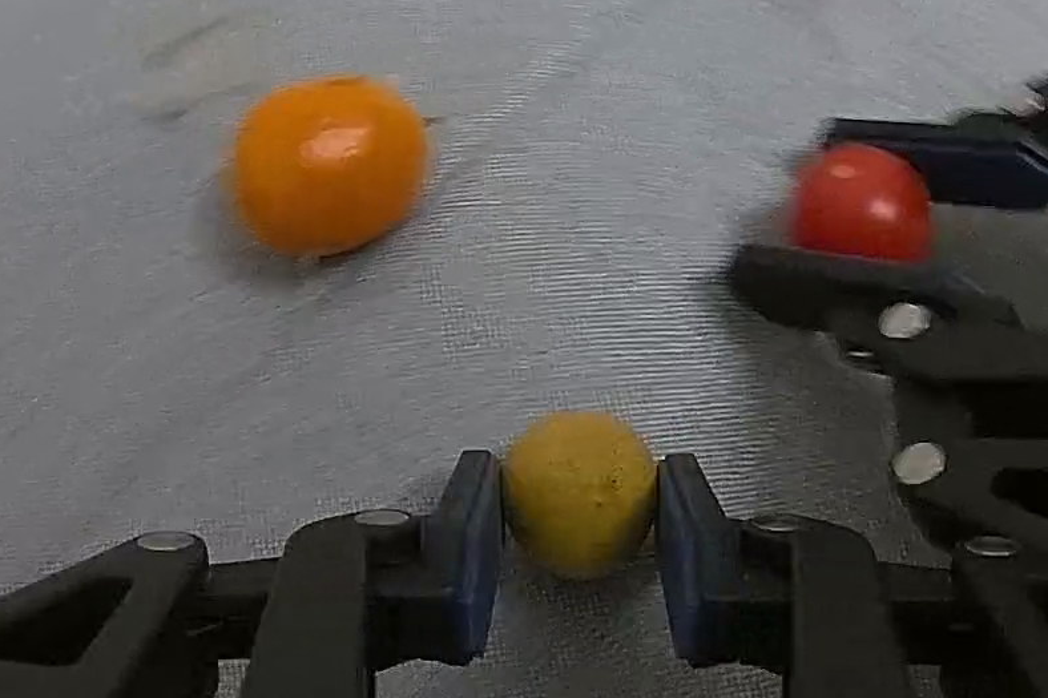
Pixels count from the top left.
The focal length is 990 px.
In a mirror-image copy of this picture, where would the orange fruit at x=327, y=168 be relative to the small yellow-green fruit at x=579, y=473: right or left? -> right
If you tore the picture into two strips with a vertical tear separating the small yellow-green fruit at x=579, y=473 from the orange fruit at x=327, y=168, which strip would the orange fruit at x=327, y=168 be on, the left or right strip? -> left
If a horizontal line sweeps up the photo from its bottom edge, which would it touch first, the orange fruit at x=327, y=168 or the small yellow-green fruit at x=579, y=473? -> the small yellow-green fruit
